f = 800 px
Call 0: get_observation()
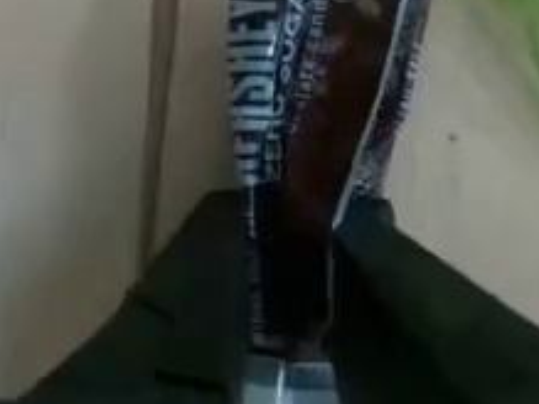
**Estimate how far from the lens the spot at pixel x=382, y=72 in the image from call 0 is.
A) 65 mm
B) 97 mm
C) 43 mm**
B

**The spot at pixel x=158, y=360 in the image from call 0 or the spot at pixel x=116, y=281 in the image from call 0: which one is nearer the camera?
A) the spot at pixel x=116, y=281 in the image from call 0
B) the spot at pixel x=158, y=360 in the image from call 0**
B

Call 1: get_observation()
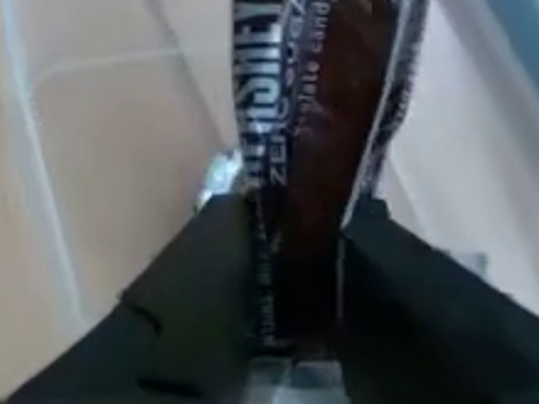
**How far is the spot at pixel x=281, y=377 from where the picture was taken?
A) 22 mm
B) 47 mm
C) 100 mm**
C

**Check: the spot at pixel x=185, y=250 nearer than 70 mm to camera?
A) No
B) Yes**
A

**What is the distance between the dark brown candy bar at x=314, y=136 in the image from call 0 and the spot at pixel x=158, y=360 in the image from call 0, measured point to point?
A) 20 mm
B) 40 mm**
B

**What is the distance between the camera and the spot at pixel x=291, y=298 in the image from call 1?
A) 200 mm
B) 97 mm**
B

